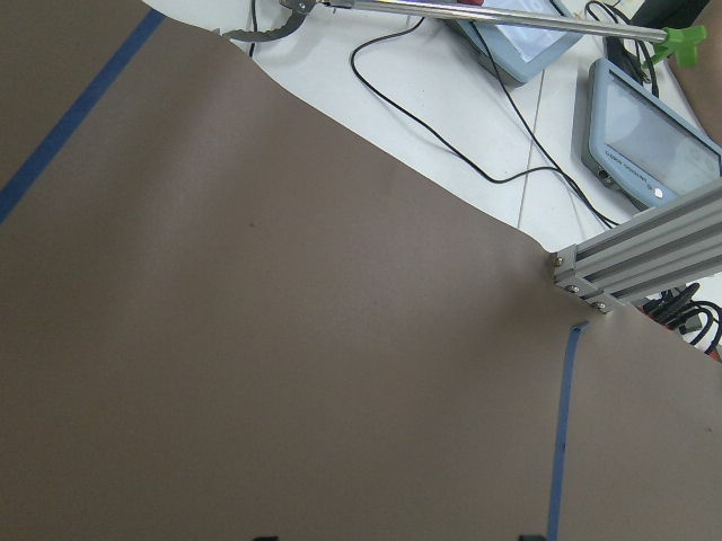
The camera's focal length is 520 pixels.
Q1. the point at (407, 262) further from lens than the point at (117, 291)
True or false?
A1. true

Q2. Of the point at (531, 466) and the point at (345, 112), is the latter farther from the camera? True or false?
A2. true

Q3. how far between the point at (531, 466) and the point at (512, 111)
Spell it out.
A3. forty-eight centimetres

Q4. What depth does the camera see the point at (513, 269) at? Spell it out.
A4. forty-four centimetres

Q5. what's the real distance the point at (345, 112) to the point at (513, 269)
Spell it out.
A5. twenty-five centimetres

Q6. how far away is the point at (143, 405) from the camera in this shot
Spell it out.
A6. twenty-seven centimetres

